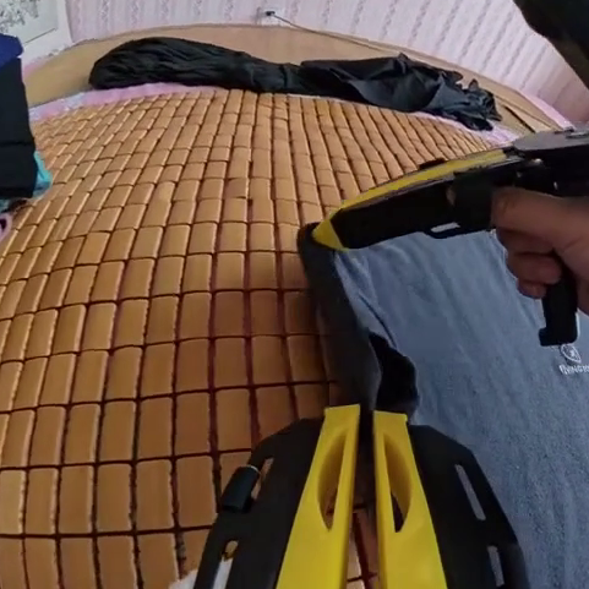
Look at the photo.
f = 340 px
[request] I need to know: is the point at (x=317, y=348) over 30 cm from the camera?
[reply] no
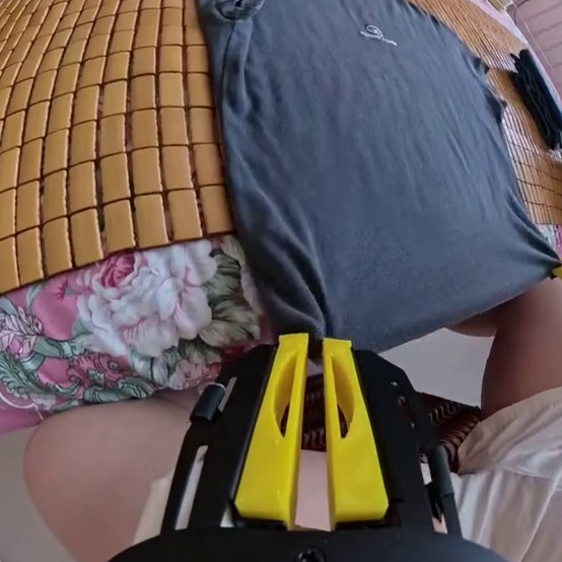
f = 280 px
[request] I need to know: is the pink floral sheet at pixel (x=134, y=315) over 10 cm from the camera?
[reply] yes
